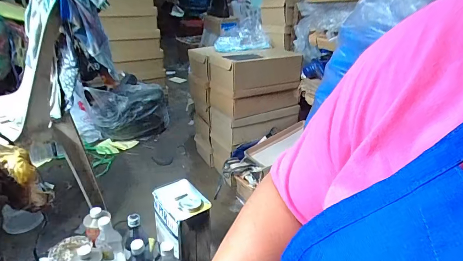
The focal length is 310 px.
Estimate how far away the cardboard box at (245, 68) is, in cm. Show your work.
Endpoints: (189, 71), (300, 75)
Real size ≈ 44.0 cm
Size in the image = √((300 − 189)² + (75 − 71)²) = 111 px
Depth = focal length × real size ÷ size in the image = 310 × 44.0 ÷ 111 = 122.9 cm
